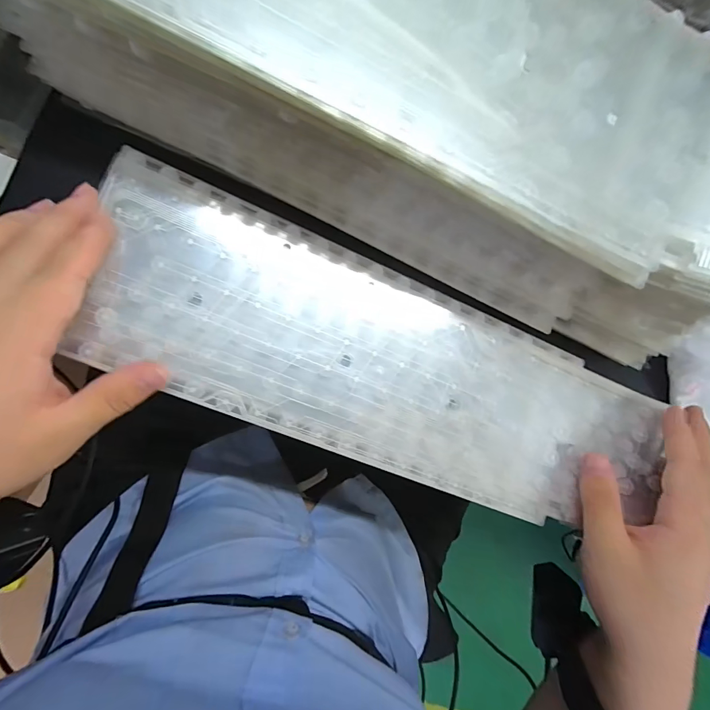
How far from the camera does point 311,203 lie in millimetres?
219

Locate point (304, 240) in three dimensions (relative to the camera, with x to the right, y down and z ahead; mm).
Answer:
(-31, -71, 234)

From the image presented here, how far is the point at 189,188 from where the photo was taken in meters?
0.222

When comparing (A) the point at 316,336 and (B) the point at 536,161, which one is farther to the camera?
(A) the point at 316,336

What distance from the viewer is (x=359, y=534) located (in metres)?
0.378

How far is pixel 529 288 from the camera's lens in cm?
23.9

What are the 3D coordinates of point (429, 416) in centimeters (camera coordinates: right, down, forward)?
(4.8, 3.9, 24.3)

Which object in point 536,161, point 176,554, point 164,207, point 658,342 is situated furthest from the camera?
point 176,554

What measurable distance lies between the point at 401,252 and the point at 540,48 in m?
0.113

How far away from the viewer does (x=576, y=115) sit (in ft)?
0.534

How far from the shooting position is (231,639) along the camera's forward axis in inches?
9.30

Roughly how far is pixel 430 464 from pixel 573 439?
0.106 meters

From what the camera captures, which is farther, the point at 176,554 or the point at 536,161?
the point at 176,554

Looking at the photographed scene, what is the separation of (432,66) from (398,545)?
441 mm

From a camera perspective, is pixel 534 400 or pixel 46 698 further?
pixel 534 400

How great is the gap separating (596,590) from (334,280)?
256 millimetres

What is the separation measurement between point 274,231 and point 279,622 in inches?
9.97

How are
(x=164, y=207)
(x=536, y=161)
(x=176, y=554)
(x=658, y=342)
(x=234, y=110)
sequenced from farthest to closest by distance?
(x=176, y=554) > (x=658, y=342) > (x=164, y=207) > (x=234, y=110) > (x=536, y=161)

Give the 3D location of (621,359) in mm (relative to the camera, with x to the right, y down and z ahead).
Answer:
(191, 3, 272)

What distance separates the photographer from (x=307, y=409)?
0.747ft

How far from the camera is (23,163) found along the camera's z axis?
8.53 inches

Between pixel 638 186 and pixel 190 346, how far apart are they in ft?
0.768

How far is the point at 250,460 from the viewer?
41.8 cm
